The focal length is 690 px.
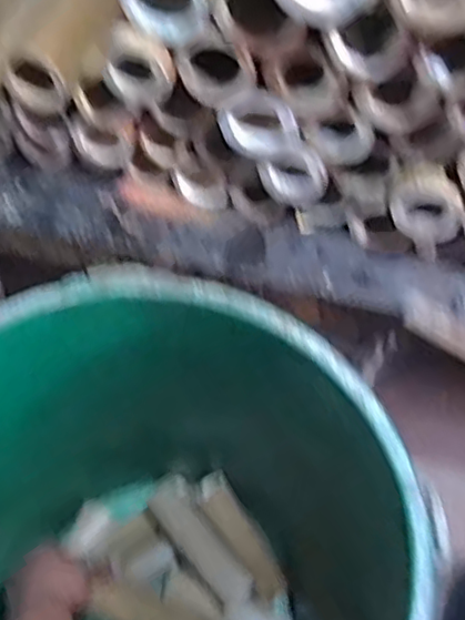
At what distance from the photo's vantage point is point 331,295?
0.62 m

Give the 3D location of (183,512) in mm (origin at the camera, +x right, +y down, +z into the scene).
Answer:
(-67, 278, 920)

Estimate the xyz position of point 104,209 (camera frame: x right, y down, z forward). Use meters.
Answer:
(-0.123, -0.095, 0.657)

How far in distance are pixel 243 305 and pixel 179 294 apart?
2.27 inches

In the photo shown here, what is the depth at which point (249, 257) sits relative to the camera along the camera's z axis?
63.1 cm

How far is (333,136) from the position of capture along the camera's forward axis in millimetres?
545

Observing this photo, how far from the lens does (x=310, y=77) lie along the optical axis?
0.50 metres

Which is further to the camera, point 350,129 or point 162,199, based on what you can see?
point 162,199

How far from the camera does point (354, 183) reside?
60.7cm

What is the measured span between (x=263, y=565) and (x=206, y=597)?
8.9 centimetres

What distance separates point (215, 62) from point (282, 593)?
2.337ft

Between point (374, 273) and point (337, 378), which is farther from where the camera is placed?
point (374, 273)

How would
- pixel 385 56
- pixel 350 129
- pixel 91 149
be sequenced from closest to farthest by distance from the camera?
1. pixel 385 56
2. pixel 350 129
3. pixel 91 149

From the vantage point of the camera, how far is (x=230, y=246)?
0.63 metres

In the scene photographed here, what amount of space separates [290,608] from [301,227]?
573 mm

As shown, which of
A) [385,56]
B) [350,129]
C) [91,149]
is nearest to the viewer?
[385,56]

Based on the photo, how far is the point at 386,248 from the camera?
64.6 centimetres

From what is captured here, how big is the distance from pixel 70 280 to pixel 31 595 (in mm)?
271

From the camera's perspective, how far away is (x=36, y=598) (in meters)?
0.52

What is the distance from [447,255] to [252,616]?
54.9cm

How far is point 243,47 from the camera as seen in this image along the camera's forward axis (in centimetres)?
48.2

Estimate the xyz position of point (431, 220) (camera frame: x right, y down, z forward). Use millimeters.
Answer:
(161, -72, 588)
